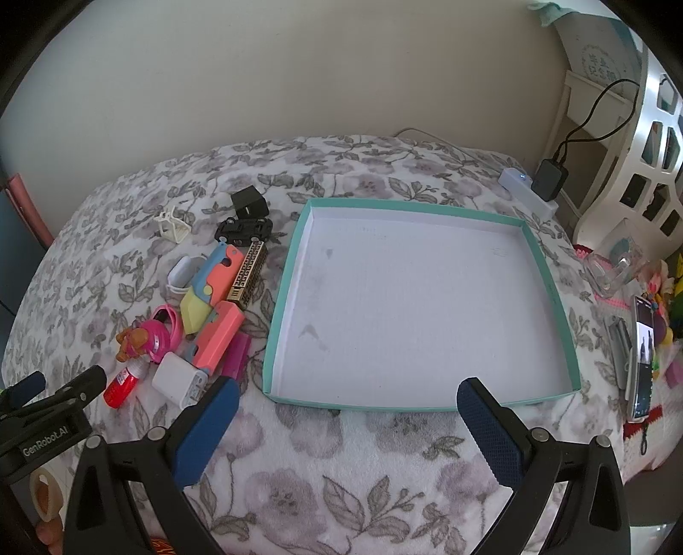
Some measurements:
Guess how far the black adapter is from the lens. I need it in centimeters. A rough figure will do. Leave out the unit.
31
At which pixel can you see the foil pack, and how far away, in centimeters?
foil pack not found
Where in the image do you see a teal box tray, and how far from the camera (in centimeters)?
column 418, row 308, 25 cm
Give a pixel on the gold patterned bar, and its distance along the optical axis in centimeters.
column 250, row 273, 26 cm
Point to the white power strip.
column 526, row 190
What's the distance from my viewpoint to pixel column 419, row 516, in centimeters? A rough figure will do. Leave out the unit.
15
